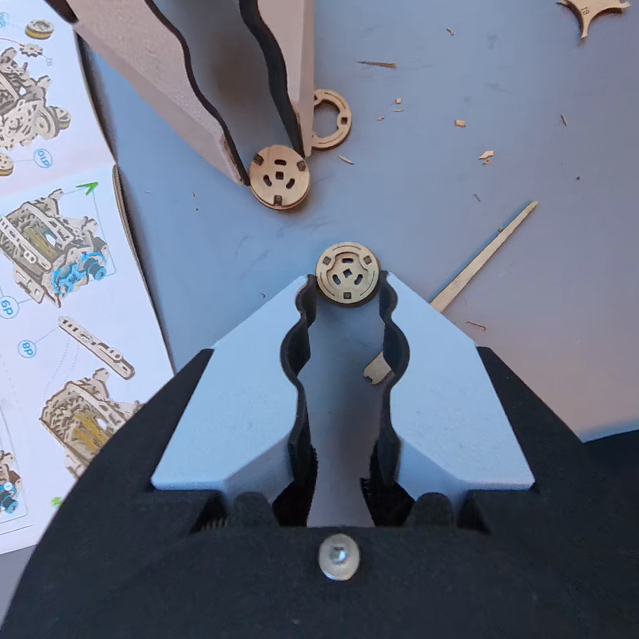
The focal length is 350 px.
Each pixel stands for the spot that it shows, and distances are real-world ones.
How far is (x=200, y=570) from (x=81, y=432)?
0.148 metres

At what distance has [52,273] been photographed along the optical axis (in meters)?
0.168

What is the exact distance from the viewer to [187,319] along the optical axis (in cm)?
16.5

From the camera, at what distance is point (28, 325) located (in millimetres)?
171

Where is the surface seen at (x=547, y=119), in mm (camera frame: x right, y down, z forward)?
(100, -88, 144)

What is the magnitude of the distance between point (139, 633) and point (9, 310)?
0.174m

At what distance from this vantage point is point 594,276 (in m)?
0.141

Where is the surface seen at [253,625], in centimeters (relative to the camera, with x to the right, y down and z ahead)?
(-0.8, 3.8, 4.6)

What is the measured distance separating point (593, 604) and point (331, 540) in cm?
3.7

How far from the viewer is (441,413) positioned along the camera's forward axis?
0.075 metres

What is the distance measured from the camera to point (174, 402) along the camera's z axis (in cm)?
8.3

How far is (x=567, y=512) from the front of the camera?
0.056 meters

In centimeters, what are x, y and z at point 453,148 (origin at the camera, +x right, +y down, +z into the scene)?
(6.0, -7.6, 14.9)

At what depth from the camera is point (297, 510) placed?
157 millimetres

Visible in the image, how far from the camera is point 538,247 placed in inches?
5.67

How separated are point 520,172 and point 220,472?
0.161m

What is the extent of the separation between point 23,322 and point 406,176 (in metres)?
0.182
